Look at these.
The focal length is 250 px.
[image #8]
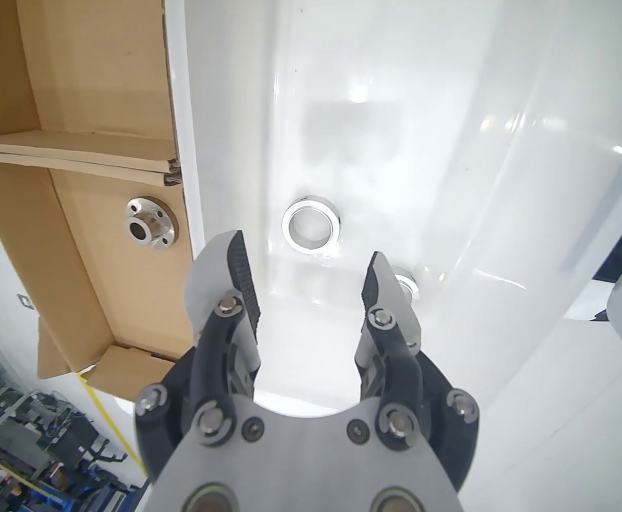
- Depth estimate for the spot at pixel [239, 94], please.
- approx. 17.7 centimeters
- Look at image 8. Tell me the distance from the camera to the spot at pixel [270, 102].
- approx. 17.7 centimeters
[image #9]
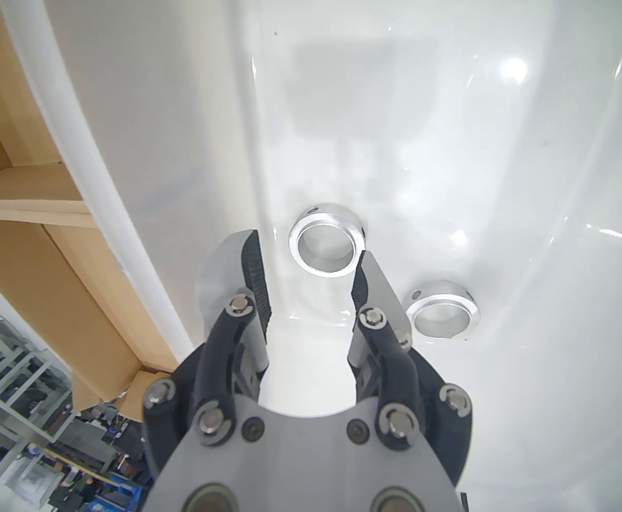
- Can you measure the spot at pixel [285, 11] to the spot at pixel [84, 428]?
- approx. 454.4 centimeters
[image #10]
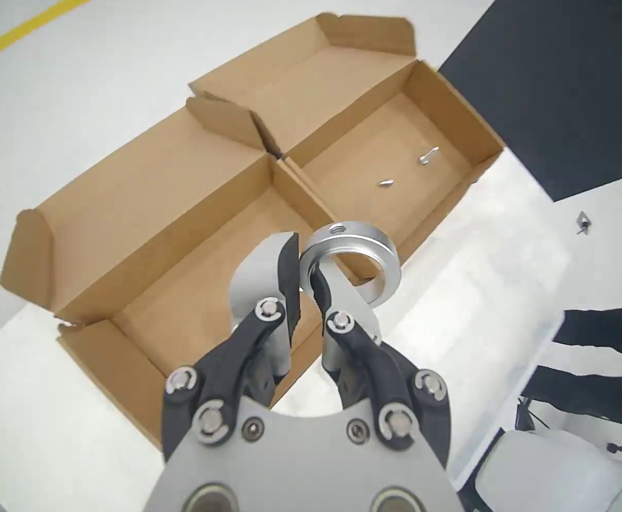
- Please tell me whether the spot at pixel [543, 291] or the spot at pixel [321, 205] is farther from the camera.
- the spot at pixel [543, 291]
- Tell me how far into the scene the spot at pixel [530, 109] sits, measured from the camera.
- approx. 85.8 centimeters
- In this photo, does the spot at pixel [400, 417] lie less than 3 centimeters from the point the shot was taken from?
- no
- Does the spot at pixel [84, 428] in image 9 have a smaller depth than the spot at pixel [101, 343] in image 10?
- no
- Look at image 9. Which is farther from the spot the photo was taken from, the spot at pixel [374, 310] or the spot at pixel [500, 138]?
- the spot at pixel [500, 138]
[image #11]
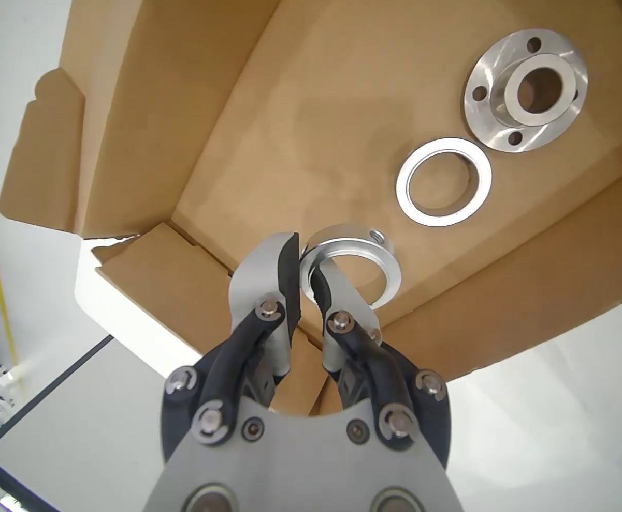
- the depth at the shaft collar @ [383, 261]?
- approx. 10.9 centimeters
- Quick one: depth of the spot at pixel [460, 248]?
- approx. 16.1 centimeters
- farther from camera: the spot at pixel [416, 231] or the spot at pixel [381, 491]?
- the spot at pixel [416, 231]
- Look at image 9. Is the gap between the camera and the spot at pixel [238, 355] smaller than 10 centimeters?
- yes
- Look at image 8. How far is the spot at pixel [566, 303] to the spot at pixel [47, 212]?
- approx. 54.0 centimeters
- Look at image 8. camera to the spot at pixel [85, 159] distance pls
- approx. 15.2 centimeters
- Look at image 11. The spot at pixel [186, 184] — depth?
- approx. 19.5 centimeters
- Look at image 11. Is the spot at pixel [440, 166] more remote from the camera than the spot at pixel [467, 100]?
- yes
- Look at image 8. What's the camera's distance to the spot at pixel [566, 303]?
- approx. 21.8 centimeters
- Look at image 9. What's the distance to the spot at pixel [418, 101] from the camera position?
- approx. 11.6 centimeters
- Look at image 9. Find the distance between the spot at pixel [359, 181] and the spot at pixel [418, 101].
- approx. 4.7 centimeters
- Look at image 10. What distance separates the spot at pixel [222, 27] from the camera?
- approx. 118.3 centimeters
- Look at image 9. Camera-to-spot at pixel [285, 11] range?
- approx. 10.5 centimeters
